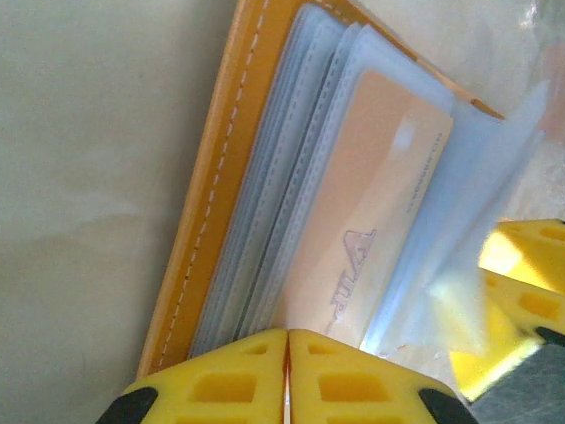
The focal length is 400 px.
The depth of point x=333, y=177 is 85 millimeters.
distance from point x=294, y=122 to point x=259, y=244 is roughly 25 millimeters
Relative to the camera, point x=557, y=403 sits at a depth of 102 millimeters.
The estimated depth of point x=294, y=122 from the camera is 74 millimeters.
